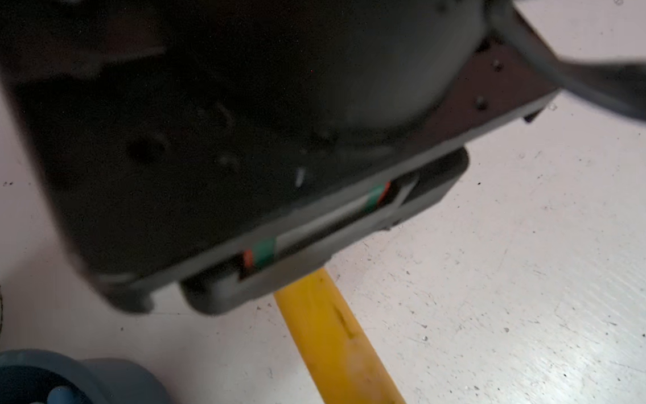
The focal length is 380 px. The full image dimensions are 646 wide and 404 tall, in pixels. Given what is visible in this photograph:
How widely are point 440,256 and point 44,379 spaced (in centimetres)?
20.5

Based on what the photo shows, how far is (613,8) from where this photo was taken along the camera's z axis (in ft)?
0.77

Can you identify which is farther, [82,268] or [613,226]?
[613,226]

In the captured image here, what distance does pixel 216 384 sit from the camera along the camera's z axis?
20.6 cm

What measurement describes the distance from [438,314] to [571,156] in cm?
11.6

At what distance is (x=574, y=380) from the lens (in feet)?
0.62

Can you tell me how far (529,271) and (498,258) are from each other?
0.058 feet

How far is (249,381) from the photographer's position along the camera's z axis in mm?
204

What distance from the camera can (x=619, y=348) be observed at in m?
0.19

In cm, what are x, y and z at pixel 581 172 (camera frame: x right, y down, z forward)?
(14.9, -1.6, 21.3)

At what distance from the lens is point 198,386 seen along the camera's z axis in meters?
0.21

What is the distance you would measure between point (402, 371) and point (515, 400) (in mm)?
62

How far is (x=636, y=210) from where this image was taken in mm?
205

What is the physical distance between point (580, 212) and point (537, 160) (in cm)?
3.7

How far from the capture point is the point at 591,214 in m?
0.21

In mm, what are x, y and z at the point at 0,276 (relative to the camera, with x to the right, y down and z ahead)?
(-189, 42, 233)

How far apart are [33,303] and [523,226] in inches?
11.20

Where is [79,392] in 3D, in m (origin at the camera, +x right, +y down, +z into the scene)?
(-0.096, 0.072, 0.152)

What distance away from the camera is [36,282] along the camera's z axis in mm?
229

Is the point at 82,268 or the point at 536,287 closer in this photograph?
the point at 82,268

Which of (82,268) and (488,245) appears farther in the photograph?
(488,245)
